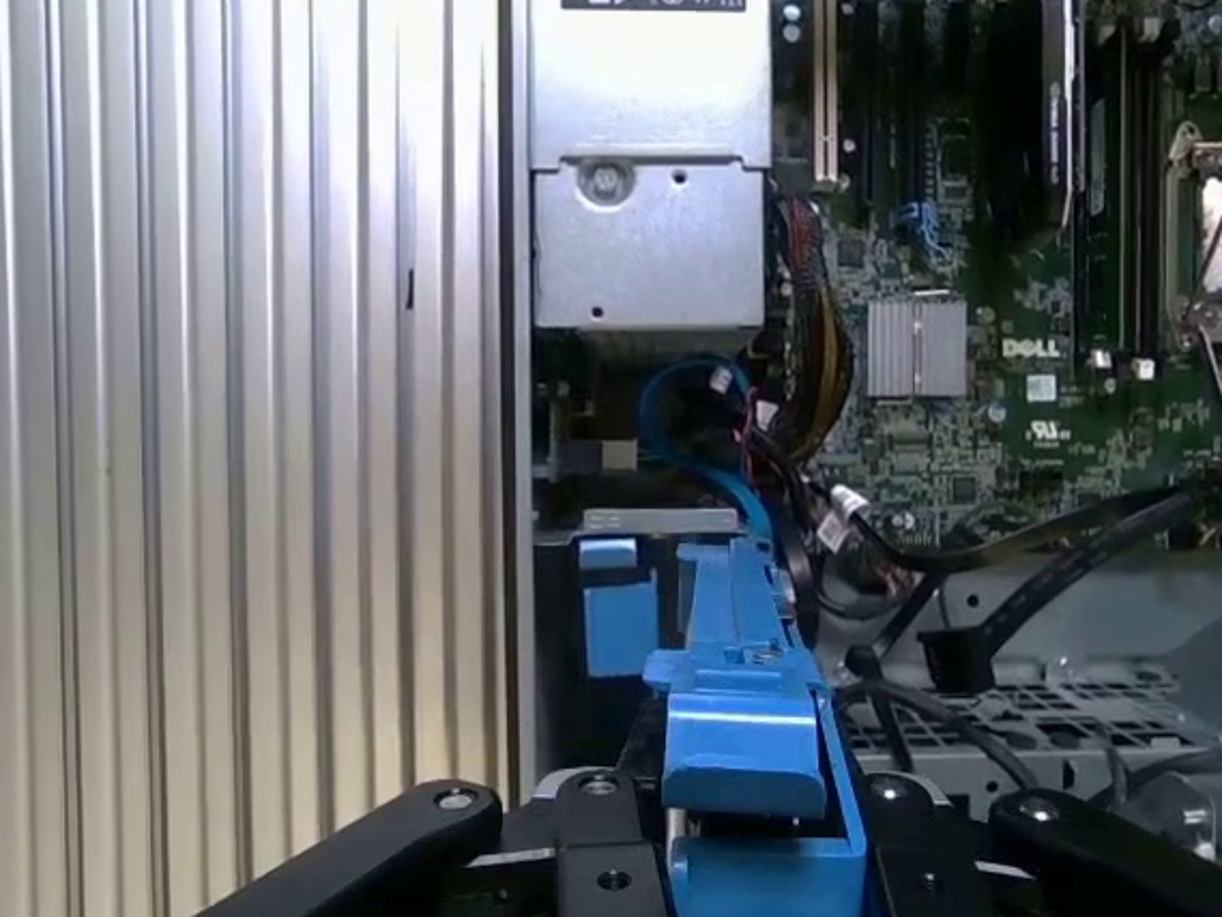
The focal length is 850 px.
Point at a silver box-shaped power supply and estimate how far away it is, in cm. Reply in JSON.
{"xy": [649, 46], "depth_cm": 22.6}
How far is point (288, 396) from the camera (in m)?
0.390
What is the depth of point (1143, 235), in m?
0.368
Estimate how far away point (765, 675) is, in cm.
13.3
